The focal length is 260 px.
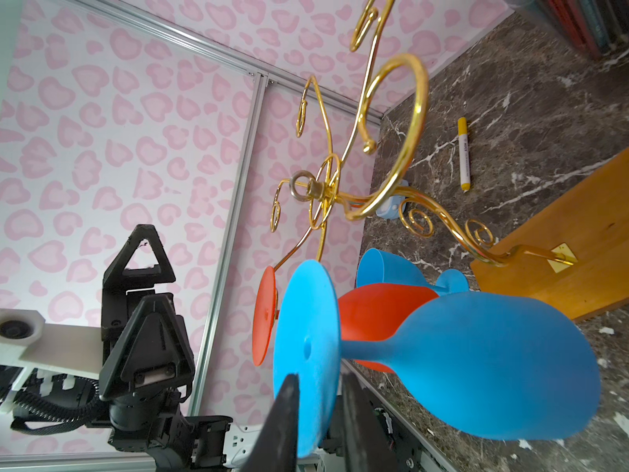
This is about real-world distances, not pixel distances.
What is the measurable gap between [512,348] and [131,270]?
0.336 m

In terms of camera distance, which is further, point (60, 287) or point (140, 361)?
point (60, 287)

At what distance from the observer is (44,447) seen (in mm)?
629

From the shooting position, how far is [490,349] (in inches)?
5.14

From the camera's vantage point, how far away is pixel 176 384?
0.226m

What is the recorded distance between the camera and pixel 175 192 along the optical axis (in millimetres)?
732

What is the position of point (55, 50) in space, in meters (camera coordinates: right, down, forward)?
(-0.634, -0.424, 0.657)

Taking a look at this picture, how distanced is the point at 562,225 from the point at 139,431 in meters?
0.542

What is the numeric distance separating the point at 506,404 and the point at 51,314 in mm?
908

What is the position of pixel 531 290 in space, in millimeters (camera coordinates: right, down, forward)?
(269, 63, 324)

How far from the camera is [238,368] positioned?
774 mm

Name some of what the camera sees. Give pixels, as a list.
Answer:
- blue wine glass (494,368)
- wine glass rack (596,228)

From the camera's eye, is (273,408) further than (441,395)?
No

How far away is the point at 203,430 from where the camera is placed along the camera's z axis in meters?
0.502

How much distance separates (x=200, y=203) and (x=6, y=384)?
1.906ft

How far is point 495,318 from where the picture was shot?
0.459ft

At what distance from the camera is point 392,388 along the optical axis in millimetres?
557

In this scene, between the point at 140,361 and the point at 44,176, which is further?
the point at 44,176
